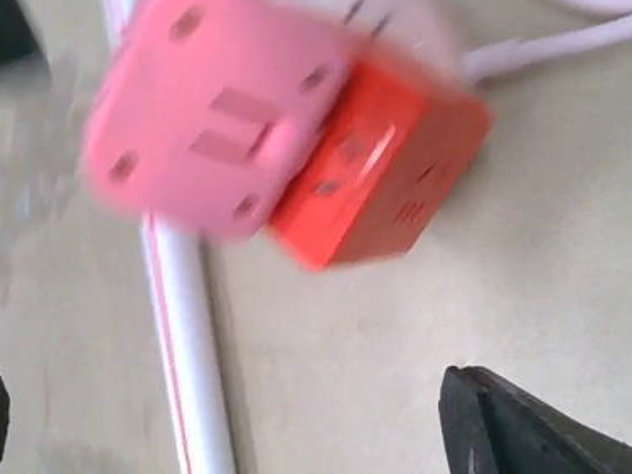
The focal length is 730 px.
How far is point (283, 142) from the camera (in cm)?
19.0
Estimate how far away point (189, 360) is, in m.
0.326
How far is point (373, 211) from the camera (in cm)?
20.3
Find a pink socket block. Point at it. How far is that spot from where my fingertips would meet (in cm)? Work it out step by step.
Where the fingertips would meet: at (235, 380), depth ≈ 14.8 cm
Pink socket block: at (230, 70), depth ≈ 17.7 cm
Ahead = object depth - fingertip depth = 17.7 - 14.8 = 2.9 cm
Right of the fingertips ≈ -0.3 cm
Down from the fingertips ≈ -7.1 cm
Total distance = √(ahead² + right² + down²) = √(2.9² + (-0.3)² + (-7.1)²) = 7.7 cm
